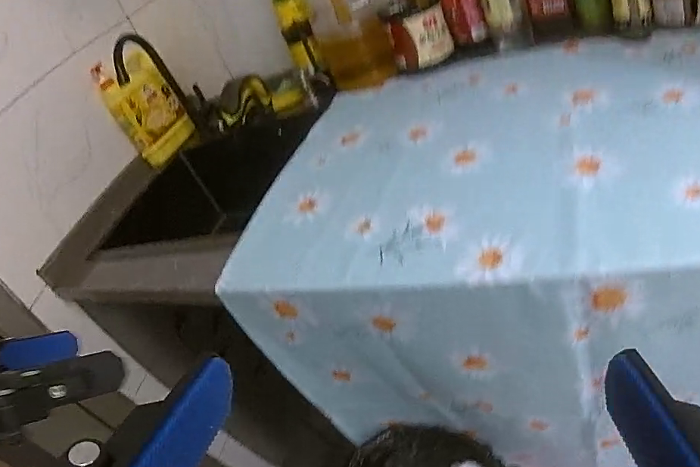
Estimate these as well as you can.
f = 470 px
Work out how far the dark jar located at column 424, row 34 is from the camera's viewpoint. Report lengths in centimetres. 64.9 centimetres.
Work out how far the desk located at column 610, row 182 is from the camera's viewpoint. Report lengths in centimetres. 37.8 centimetres.
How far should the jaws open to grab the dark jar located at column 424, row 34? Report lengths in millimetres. 90 millimetres.
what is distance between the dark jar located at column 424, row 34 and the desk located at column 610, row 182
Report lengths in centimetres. 40.0 centimetres.
